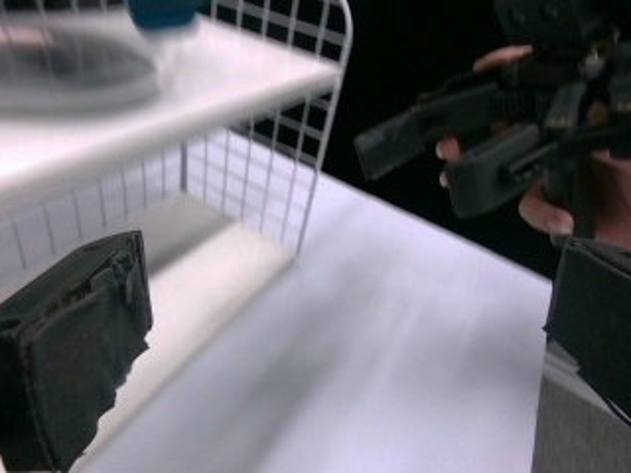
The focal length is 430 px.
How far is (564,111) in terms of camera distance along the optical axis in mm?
195

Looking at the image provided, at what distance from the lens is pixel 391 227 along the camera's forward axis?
52.6cm

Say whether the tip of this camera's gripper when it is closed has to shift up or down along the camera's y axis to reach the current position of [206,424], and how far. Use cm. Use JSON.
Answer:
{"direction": "down", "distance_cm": 12.1}

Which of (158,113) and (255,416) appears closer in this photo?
(158,113)

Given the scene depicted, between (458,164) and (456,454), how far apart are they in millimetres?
236

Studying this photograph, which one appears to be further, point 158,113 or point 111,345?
point 158,113

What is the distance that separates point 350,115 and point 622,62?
97.3 centimetres

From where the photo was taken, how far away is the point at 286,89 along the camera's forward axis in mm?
264

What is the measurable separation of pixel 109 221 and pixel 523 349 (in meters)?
0.415

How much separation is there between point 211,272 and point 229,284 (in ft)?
0.068

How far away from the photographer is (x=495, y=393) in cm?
36.0

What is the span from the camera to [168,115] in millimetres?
194

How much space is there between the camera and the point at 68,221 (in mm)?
402

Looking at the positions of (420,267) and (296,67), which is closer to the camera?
(296,67)

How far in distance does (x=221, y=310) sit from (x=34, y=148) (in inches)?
8.73

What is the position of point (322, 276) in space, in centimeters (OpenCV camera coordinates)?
(0.7, 4.1, 42.9)

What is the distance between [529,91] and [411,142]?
0.066 meters

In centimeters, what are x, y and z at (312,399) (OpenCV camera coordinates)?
(-0.2, 12.2, 32.0)

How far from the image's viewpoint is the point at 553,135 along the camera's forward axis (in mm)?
188

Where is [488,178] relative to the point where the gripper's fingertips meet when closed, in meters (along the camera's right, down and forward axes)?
(0.060, -0.029, 0.057)

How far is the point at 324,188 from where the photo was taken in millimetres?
566

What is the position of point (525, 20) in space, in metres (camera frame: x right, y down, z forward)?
(0.110, -0.113, 0.224)

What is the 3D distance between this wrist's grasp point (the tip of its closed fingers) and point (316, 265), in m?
0.329

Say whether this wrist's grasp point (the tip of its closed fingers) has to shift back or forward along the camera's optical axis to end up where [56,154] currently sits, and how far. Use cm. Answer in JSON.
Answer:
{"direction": "forward", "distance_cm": 3.7}

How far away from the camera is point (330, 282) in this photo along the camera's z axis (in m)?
0.425

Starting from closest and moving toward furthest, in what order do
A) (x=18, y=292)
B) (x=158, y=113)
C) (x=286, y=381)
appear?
(x=18, y=292), (x=158, y=113), (x=286, y=381)

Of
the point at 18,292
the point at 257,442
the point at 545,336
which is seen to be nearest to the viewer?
the point at 18,292
